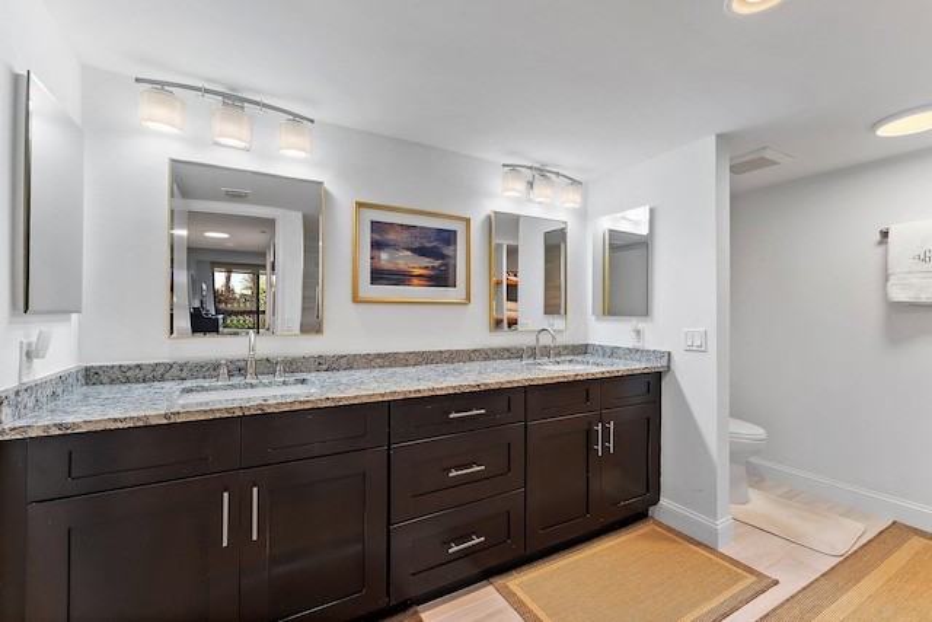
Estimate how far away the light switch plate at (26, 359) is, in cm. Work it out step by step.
Edges: (26, 339), (25, 382)
Real size ≈ 13.1 cm
Size in the image = sqrt((26 - 25)^2 + (382 - 339)^2) = 43 px
Focal length ≈ 430 px
Distance from the camera = focal length * real size / size in the image = 430 * 13.1 / 43 = 131.0 cm
